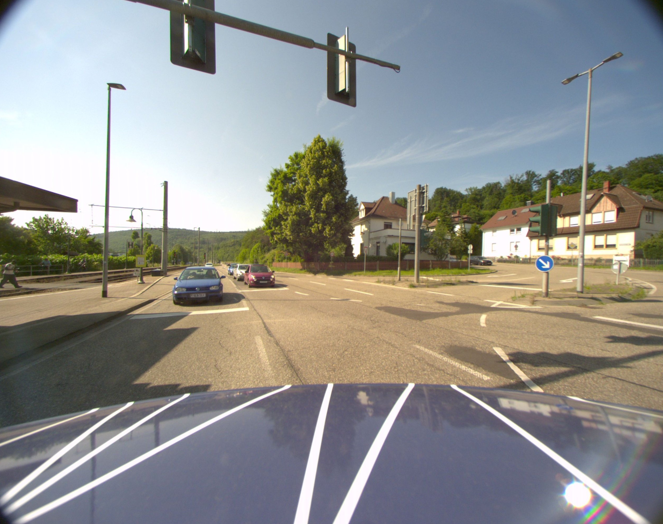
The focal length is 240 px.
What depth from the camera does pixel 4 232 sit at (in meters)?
26.3

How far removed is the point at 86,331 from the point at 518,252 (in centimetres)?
5289

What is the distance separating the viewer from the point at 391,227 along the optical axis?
120ft

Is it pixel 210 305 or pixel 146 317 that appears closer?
pixel 146 317

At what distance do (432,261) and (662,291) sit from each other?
20.8 meters

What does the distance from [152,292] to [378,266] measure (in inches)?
792

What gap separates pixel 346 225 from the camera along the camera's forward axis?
27908 mm

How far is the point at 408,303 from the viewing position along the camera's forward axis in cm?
949

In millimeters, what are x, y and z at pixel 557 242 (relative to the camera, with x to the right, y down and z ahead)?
(34376, -2876, 36612)

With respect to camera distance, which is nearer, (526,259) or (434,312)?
(434,312)

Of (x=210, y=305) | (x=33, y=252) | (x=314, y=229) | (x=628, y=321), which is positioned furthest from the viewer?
(x=33, y=252)

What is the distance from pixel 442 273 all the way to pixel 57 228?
6935 centimetres

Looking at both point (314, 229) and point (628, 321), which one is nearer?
point (628, 321)

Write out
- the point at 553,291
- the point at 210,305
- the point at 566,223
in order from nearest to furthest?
the point at 210,305 → the point at 553,291 → the point at 566,223

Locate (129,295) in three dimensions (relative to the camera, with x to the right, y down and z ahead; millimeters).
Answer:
(-10231, 1671, 12067)

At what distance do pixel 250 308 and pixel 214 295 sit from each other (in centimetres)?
157

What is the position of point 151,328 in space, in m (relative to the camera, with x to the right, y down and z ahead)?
(-4.72, 1.75, 6.26)

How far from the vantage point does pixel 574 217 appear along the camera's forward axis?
114 ft

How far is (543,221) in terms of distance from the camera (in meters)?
38.4

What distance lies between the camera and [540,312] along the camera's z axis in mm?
8115

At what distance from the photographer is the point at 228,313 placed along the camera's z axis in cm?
796

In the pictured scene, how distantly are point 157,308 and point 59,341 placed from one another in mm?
4285

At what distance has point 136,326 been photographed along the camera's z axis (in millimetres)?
6468
